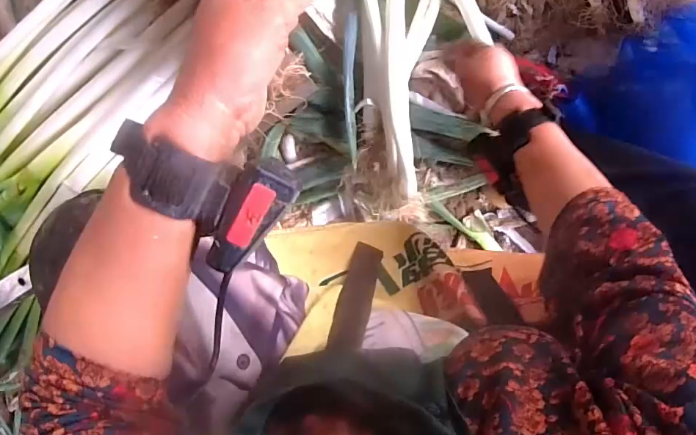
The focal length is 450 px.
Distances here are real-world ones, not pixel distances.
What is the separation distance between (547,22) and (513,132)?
1.161 ft

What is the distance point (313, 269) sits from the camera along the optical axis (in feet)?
1.57

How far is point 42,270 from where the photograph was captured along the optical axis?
27.6 centimetres

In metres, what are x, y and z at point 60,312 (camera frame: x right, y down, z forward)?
(-0.171, 0.055, 0.223)

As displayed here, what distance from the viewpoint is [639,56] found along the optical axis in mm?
607

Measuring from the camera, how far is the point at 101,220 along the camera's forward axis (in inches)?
9.06

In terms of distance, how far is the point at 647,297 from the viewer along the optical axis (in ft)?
0.82

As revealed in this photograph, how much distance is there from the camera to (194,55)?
0.22 m

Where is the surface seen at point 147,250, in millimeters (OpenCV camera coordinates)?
(-111, 18, 232)

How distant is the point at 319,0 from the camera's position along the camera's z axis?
2.069 feet

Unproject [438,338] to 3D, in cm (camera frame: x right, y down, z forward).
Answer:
(7.6, 10.5, 37.3)

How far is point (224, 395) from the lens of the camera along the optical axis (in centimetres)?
31.6

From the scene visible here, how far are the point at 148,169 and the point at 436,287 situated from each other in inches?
14.13

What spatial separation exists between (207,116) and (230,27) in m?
0.05

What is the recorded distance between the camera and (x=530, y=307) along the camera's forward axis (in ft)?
1.37

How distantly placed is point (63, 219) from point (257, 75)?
18.2cm
